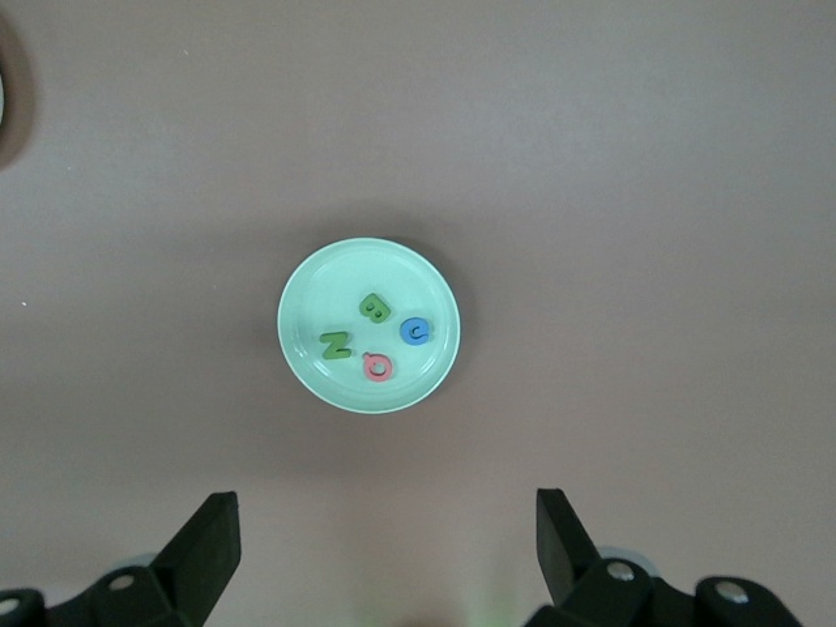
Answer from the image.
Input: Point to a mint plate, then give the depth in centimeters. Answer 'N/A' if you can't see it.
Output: (311, 298), 56.3 centimetres
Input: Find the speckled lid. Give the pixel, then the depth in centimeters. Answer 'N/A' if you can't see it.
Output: N/A
